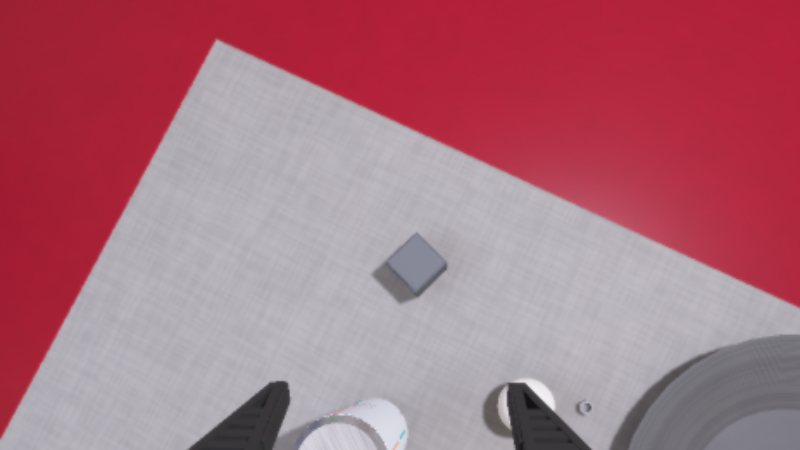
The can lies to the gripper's left.
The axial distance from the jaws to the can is eleven centimetres.
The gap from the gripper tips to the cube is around twenty-seven centimetres.
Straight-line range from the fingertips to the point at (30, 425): forty-three centimetres.
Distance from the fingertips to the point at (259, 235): thirty-four centimetres.
